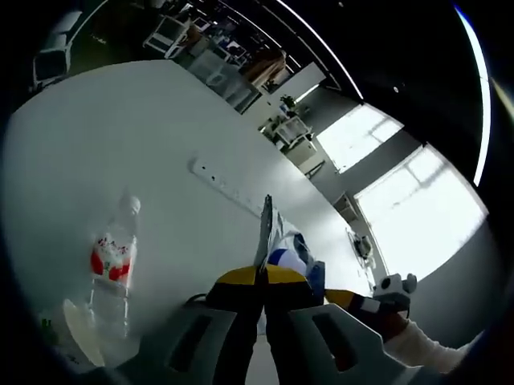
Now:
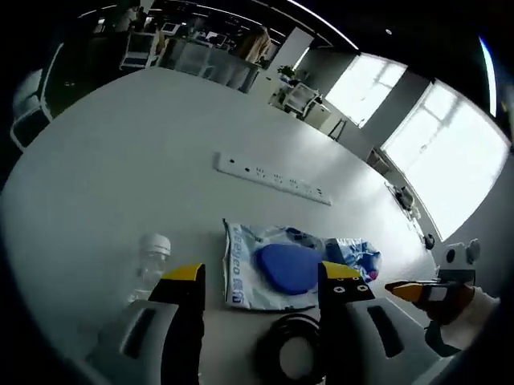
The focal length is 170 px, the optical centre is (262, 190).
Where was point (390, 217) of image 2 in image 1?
[343, 260]
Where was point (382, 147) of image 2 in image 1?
[356, 196]
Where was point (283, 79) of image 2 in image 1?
[282, 108]
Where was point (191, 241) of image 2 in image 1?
[154, 216]
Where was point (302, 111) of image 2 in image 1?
[290, 142]
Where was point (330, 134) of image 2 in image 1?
[309, 171]
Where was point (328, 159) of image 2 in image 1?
[293, 192]
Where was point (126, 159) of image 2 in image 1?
[124, 137]
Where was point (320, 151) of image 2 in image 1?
[291, 184]
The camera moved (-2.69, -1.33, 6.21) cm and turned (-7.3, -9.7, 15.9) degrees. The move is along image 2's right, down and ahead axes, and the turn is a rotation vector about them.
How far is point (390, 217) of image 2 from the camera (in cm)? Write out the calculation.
Match in image 1: (343, 260)
Lens distortion: too large to triangulate
Estimated depth ≈ 64.9 cm
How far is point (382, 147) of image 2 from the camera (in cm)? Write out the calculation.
Match in image 1: (356, 196)
Lens distortion: too large to triangulate
Estimated depth ≈ 219.8 cm
